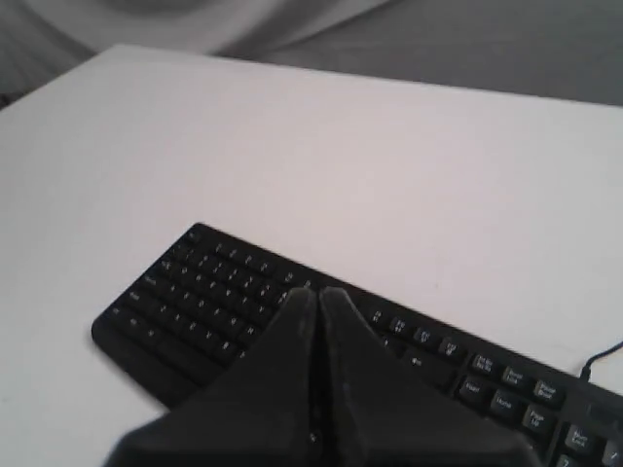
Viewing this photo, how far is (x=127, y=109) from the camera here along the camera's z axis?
0.774 meters

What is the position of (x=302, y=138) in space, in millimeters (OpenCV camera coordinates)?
(-11, -97, 617)

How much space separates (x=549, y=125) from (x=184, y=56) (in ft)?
2.126

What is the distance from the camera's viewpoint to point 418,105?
2.065ft

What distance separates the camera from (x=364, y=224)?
48.0 centimetres

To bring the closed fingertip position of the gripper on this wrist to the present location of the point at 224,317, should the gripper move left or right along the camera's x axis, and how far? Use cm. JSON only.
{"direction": "left", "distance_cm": 7.2}

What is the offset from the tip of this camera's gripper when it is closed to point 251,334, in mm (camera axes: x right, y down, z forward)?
(-48, 60, 255)

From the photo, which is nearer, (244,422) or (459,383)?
(244,422)

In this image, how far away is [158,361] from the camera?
38.1 cm

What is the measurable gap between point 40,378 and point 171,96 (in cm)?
49.6

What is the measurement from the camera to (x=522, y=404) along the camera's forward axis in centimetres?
30.3

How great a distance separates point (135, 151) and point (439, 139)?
1.330ft

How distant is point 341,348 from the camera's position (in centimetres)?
8.5

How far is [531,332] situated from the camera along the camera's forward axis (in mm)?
361

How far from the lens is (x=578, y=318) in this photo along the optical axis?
1.187 ft

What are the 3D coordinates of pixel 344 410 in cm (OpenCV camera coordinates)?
(0.5, 2.6, 6.5)

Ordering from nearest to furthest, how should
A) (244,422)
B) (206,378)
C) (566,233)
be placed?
(244,422) < (206,378) < (566,233)

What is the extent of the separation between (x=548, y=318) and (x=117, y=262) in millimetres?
402

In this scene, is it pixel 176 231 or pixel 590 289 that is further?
pixel 176 231

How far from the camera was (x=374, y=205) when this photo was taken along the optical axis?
499mm

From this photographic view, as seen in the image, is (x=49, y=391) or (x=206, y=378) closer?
(x=206, y=378)

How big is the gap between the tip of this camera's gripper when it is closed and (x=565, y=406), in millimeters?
250

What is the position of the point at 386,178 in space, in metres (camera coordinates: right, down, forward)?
(0.084, -0.039, 0.529)

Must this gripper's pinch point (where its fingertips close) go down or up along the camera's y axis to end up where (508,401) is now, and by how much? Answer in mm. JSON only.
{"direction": "down", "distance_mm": 85}

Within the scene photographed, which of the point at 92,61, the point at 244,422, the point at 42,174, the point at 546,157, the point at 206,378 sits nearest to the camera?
the point at 244,422

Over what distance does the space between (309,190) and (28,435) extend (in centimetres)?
33.4

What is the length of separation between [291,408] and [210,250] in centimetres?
40.1
